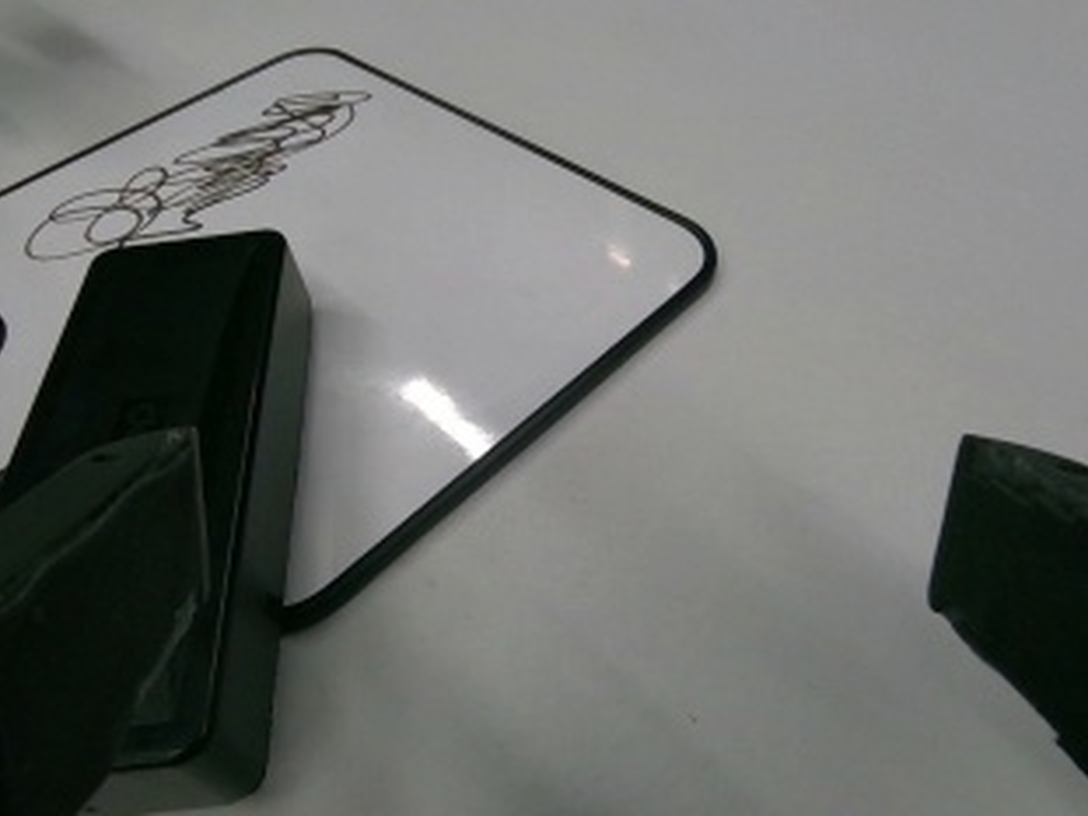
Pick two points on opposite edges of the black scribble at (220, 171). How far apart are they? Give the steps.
Real span ≈ 11.4 cm
Edge pixels: (41, 257), (351, 110)
Span in pixels = sqrt((351 - 41)^2 + (257 - 110)^2) = 343 px
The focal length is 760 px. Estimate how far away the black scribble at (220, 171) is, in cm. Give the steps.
Distance = focal length * real span / span in pixels = 760 * 11.4 / 343 = 25.3 cm
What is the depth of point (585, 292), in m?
0.203
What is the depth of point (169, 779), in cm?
12.1
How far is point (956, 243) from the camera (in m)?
0.206
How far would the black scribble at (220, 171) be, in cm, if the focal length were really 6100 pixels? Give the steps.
Distance = focal length * real span / span in pixels = 6100 * 11.4 / 343 = 202.7 cm
